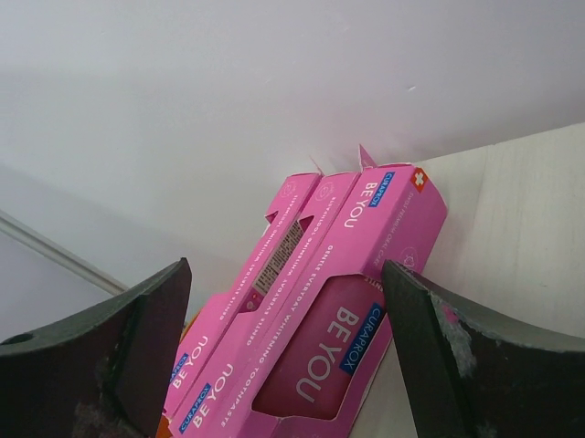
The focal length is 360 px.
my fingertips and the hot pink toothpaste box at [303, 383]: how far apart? Roughly 46 mm.
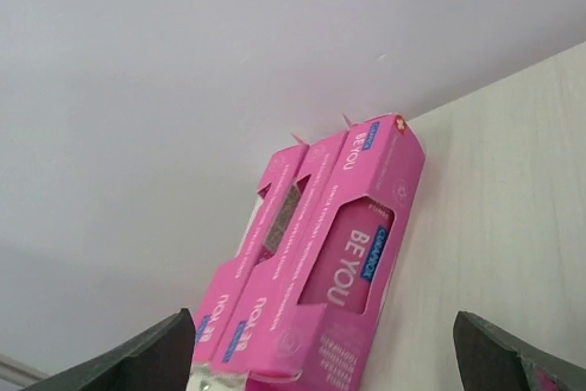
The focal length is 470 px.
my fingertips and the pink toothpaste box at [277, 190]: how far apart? Roughly 158 mm.
